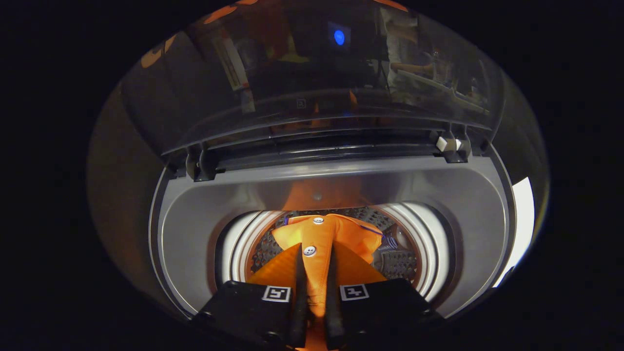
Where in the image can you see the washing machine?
(195, 214)

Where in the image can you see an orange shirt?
[319,234]

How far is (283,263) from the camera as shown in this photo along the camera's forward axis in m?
0.102

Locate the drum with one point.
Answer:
(404, 263)

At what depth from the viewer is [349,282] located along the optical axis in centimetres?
7.8

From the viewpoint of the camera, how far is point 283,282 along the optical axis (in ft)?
0.262

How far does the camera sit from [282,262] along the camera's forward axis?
0.342ft

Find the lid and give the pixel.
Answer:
(312, 83)
